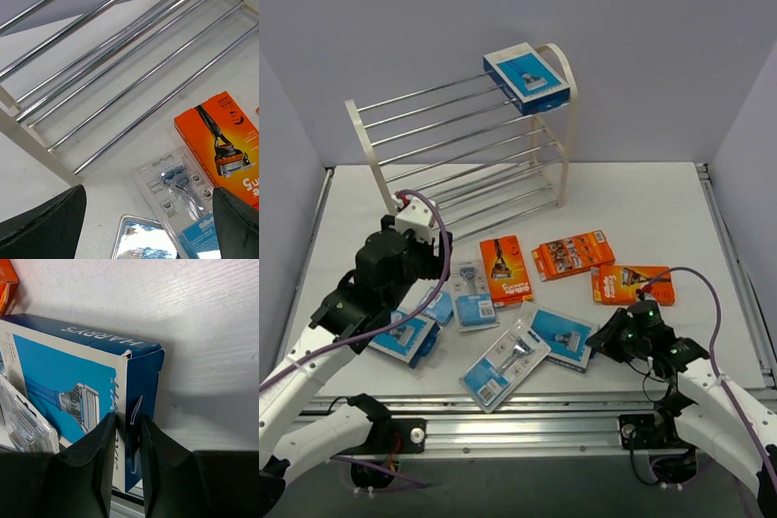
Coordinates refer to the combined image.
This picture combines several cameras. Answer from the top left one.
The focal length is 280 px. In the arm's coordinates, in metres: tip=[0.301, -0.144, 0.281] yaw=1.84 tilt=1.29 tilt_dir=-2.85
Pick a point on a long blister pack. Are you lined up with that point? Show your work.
Long blister pack: pixel (189, 212)
Going straight down, the gripper lands at: (167, 244)
Error right in the picture ≈ 0.029 m
Error up in the picture ≈ 0.043 m
Picture right, in the arm's axes = (cos(yaw), sin(yaw)) = (cos(1.84), sin(1.84)) = (-0.266, 0.964)
Picture up, in the arm's axes = (-sin(yaw), cos(yaw)) = (-0.964, -0.266)
Move = error right × picture right + error up × picture up = 0.029 × (-0.266, 0.964) + 0.043 × (-0.964, -0.266) = (-0.049, 0.017) m
Target = tip + move = (0.301, -0.144) + (-0.049, 0.017) = (0.252, -0.127) m
Distance to move = √((-0.049)² + 0.017²) = 0.052 m
Lined up (within 0.02 m)? 0.052 ≥ 0.02, so no
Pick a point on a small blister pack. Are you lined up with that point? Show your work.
Small blister pack: pixel (143, 252)
Going straight down, the gripper lands at: (167, 244)
Error right in the picture ≈ -0.033 m
Error up in the picture ≈ -0.011 m
Picture right, in the arm's axes = (cos(yaw), sin(yaw)) = (cos(1.84), sin(1.84)) = (-0.266, 0.964)
Picture up, in the arm's axes = (-sin(yaw), cos(yaw)) = (-0.964, -0.266)
Move = error right × picture right + error up × picture up = -0.033 × (-0.266, 0.964) + (-0.011) × (-0.964, -0.266) = (0.019, -0.029) m
Target = tip + move = (0.301, -0.144) + (0.019, -0.029) = (0.320, -0.173) m
Distance to move = √(0.019² + (-0.029)²) = 0.035 m
Lined up (within 0.02 m)? 0.035 ≥ 0.02, so no
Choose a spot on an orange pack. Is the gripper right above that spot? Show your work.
Orange pack: pixel (239, 152)
Going straight down, the gripper lands at: (167, 244)
Error right in the picture ≈ 0.105 m
Error up in the picture ≈ 0.130 m
Picture right, in the arm's axes = (cos(yaw), sin(yaw)) = (cos(1.84), sin(1.84)) = (-0.266, 0.964)
Picture up, in the arm's axes = (-sin(yaw), cos(yaw)) = (-0.964, -0.266)
Move = error right × picture right + error up × picture up = 0.105 × (-0.266, 0.964) + 0.130 × (-0.964, -0.266) = (-0.153, 0.067) m
Target = tip + move = (0.301, -0.144) + (-0.153, 0.067) = (0.148, -0.077) m
Distance to move = √((-0.153)² + 0.067²) = 0.167 m
Lined up (within 0.02 m)? 0.167 ≥ 0.02, so no
